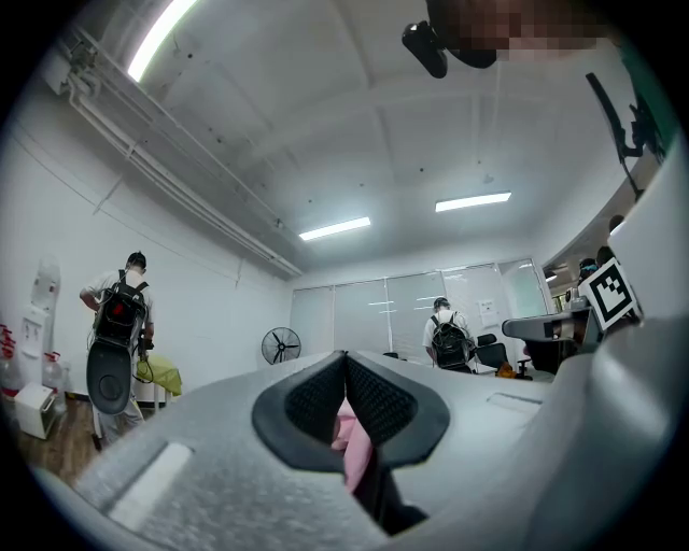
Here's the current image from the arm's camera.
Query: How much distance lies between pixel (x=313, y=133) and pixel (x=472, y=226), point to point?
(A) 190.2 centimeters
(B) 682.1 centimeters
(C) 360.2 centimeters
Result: (C) 360.2 centimeters
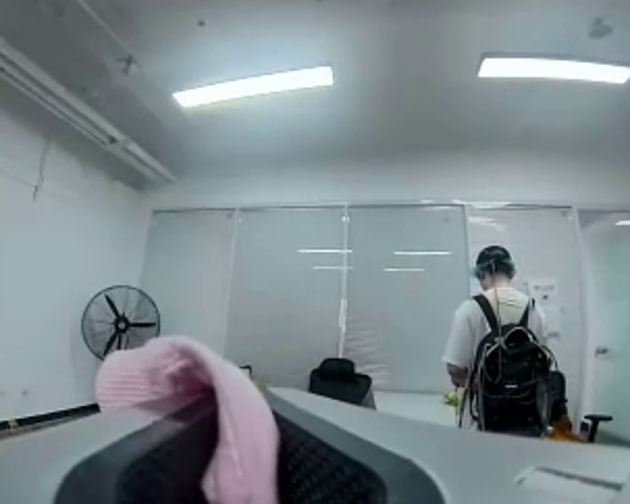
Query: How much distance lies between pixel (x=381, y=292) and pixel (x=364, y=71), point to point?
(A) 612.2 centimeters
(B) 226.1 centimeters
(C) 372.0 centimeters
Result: (B) 226.1 centimeters
